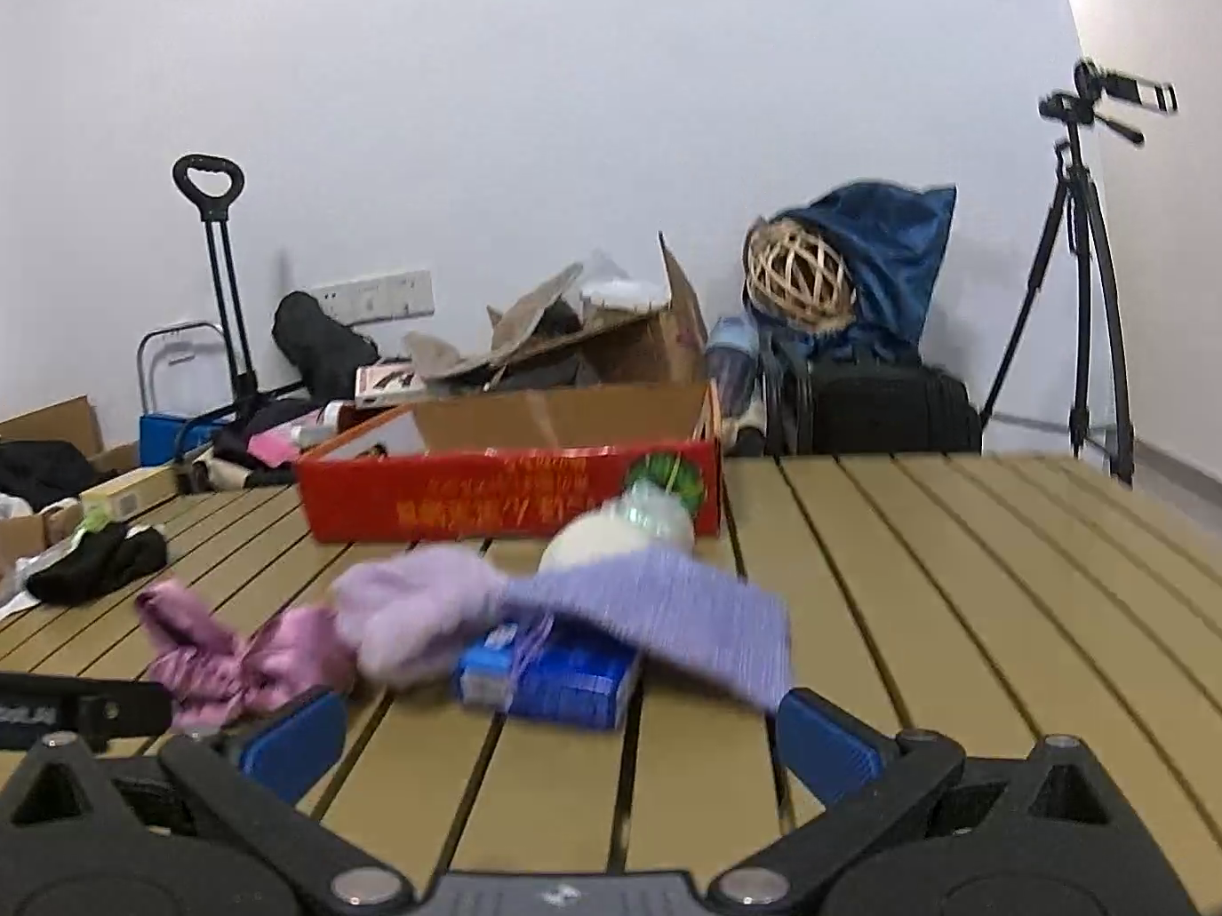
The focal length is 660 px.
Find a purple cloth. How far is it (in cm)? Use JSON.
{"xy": [218, 674], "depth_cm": 28.6}
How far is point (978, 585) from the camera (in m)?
0.34
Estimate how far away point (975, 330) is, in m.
1.05
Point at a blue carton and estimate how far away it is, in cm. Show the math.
Position in the image: (549, 671)
Edge pixels: (461, 655), (635, 683)
Span in the image = √((635 − 461)² + (683 − 655)²) = 176 px
True span ≈ 7.7 cm
Depth = focal length × true span / span in the image = 660 × 7.7 / 176 = 28.9 cm
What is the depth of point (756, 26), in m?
0.91
